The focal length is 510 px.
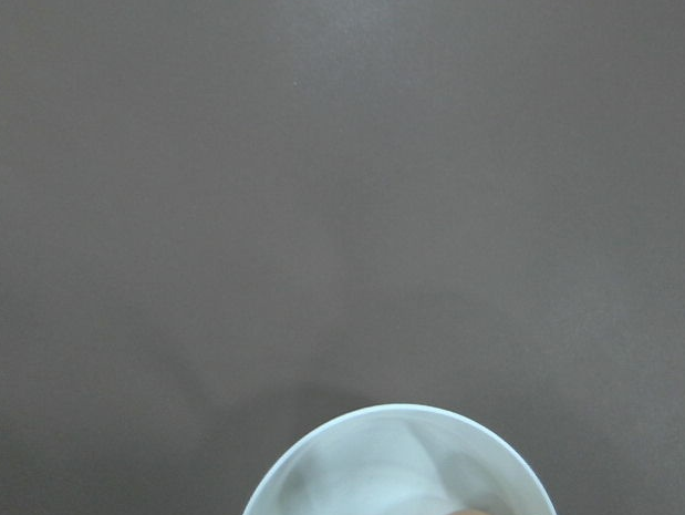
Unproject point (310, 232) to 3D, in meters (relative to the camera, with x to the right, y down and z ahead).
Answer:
(-0.015, -0.012, 0.237)

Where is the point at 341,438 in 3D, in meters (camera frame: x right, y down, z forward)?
(0.000, 0.076, 0.218)

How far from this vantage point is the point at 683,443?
23.7 centimetres

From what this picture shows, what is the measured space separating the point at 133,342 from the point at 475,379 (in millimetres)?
153

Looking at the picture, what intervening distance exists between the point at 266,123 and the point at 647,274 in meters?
0.20

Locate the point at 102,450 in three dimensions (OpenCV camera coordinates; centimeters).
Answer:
(-10.2, 8.2, 21.9)

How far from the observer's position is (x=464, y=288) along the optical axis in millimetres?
238

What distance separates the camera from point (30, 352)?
22.2 centimetres

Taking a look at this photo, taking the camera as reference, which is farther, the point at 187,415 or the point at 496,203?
the point at 496,203

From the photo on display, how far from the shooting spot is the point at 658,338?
242mm

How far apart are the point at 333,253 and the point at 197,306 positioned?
65 mm

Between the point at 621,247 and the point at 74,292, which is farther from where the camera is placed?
the point at 621,247

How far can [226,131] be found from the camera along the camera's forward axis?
240mm

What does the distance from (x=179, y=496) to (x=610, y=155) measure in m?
0.25

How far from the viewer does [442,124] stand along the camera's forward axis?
0.812 feet

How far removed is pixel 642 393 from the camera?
23.8cm

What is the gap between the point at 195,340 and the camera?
0.23m

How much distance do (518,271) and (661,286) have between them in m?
0.07

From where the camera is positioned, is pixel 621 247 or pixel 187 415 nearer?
pixel 187 415

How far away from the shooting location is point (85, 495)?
8.51 inches

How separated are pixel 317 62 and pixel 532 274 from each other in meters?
0.14
